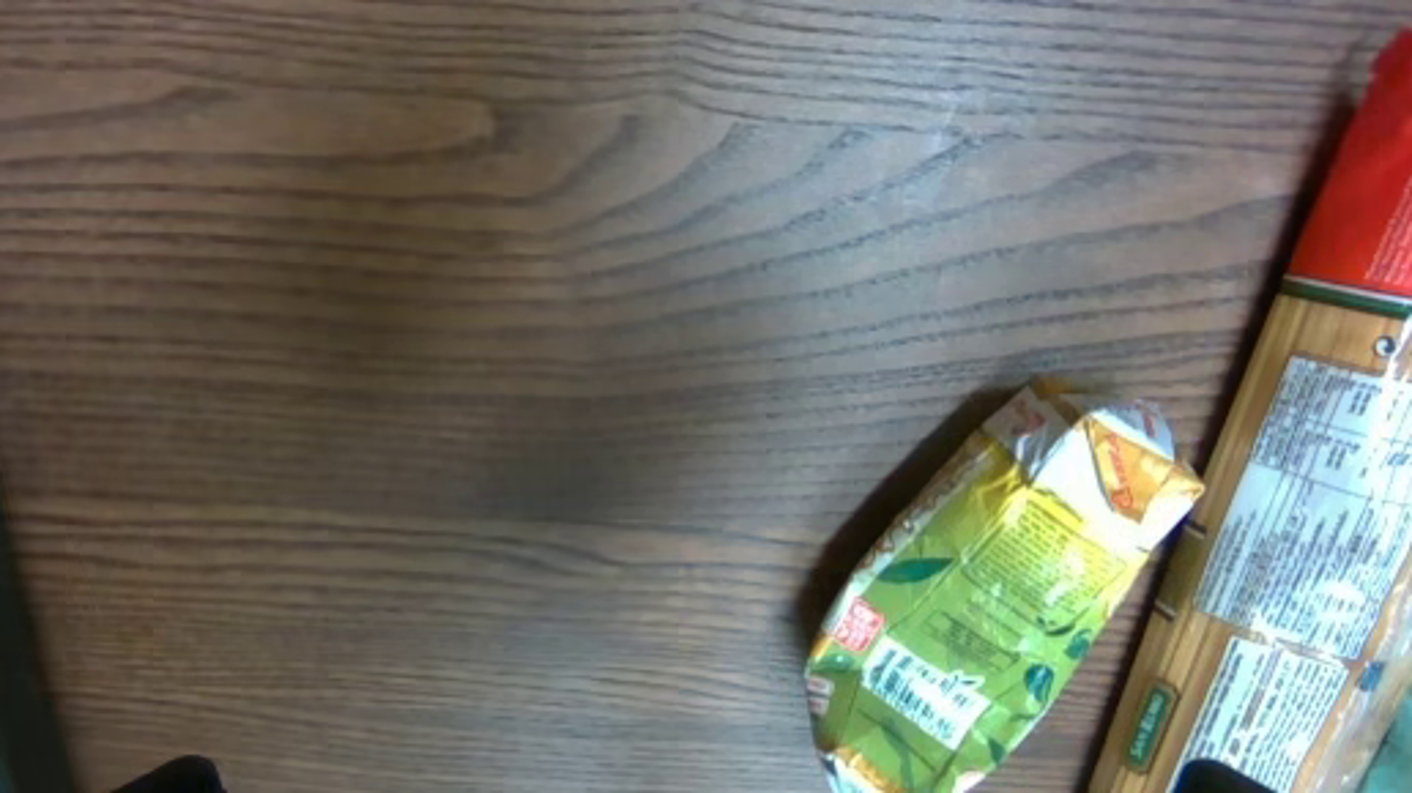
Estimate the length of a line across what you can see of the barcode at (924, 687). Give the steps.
Physical size ≈ 3.4 cm
Opposite edges: (878, 654), (971, 721)
Apparent size = √((971 - 878)² + (721 - 654)²) = 115 px
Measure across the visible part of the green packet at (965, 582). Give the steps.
Physical size ≈ 6.4 cm
Opposite edges: (890, 529), (1076, 661)
Apparent size = √((1076 - 890)² + (661 - 529)²) = 228 px
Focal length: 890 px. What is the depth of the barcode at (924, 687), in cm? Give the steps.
Distance from the camera = focal length · physical size / apparent size = 890 · 3.4 / 115 = 26.3 cm
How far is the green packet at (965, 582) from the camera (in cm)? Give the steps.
Distance from the camera = focal length · physical size / apparent size = 890 · 6.4 / 228 = 25.0 cm
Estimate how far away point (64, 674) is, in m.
0.30
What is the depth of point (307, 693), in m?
0.31
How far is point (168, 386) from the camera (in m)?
0.27
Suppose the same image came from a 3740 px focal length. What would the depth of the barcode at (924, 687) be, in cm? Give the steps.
Distance from the camera = focal length · physical size / apparent size = 3740 · 3.4 / 115 = 110.6 cm
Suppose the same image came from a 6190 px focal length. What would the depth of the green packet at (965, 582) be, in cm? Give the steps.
Distance from the camera = focal length · physical size / apparent size = 6190 · 6.4 / 228 = 173.8 cm
